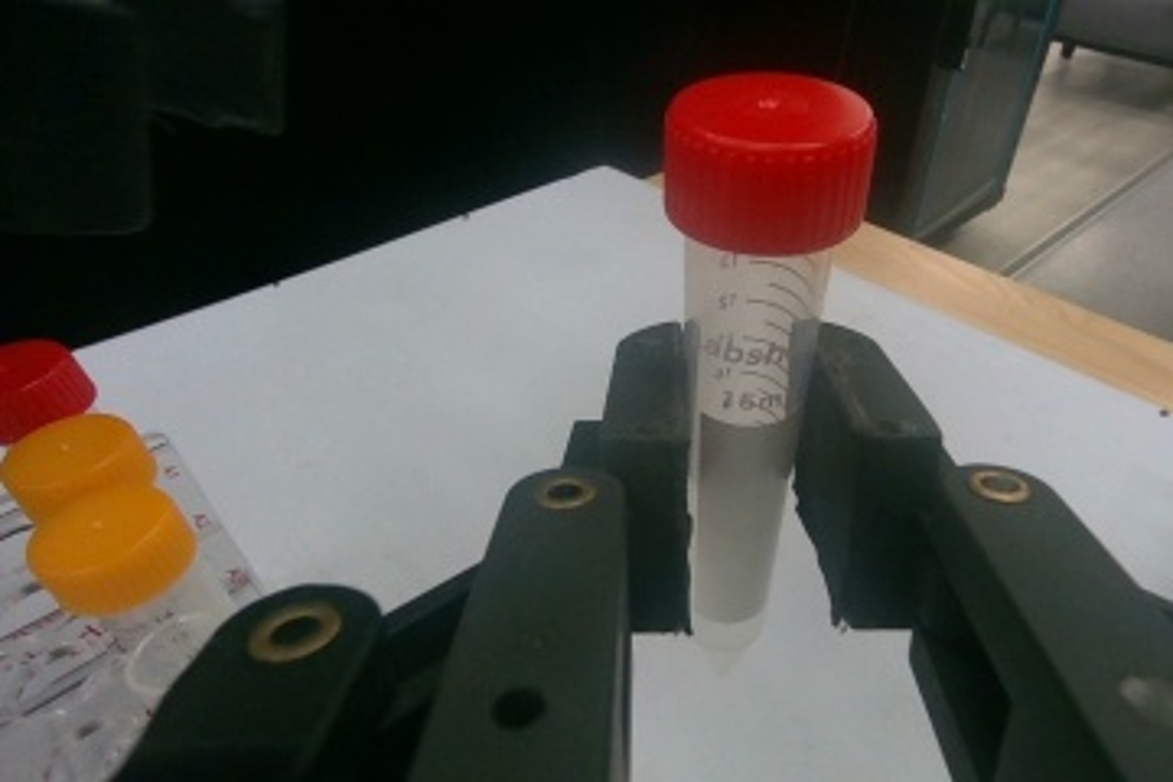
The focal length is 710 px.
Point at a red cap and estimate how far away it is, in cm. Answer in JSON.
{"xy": [770, 131], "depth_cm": 6.0}
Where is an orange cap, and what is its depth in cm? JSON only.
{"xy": [112, 549], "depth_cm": 11.4}
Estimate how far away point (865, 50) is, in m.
1.268
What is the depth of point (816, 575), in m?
0.259
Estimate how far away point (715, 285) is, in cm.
7.1
